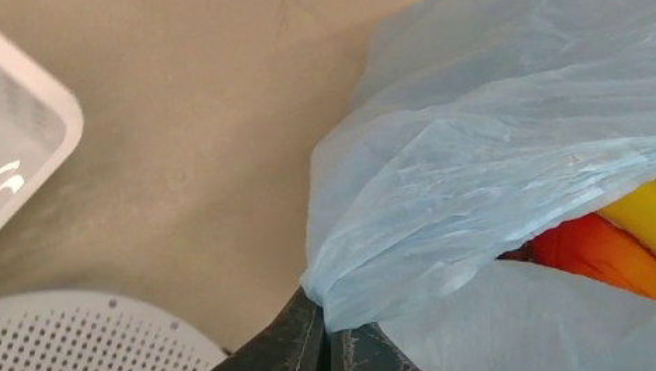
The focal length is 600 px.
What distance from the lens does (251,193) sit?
14.90 inches

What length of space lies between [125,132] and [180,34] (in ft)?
0.23

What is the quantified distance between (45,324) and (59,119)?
89mm

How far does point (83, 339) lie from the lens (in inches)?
10.75

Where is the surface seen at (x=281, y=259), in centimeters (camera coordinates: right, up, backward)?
(-2.9, -4.7, -38.2)

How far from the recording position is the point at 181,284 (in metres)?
0.36

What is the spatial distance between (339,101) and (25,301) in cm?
22.5

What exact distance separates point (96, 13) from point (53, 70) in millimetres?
41

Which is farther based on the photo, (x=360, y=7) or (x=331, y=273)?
(x=360, y=7)

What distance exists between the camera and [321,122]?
0.40 metres

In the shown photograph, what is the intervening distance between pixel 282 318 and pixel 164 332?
0.629 ft

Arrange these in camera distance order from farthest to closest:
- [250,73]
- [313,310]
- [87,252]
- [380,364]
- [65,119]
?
[250,73] > [87,252] > [65,119] > [313,310] > [380,364]

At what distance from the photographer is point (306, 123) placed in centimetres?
39.7

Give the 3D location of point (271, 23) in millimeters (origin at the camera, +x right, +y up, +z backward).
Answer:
(-36, 105, -394)

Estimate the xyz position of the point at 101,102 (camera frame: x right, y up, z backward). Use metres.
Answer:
(-0.127, 0.047, -0.349)

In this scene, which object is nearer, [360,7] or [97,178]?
[97,178]

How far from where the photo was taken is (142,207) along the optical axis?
0.35 m

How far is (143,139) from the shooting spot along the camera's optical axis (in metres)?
0.36

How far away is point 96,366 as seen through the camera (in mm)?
274

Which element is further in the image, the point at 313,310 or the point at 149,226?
the point at 149,226

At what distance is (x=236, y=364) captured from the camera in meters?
0.09

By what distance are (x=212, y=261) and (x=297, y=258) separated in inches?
2.14

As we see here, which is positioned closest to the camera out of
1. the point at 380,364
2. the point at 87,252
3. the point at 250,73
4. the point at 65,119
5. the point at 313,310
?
the point at 380,364
